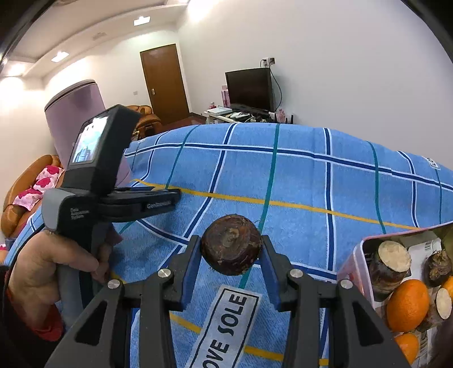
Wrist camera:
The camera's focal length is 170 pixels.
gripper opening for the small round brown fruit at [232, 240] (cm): 4
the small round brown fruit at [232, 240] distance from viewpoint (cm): 10
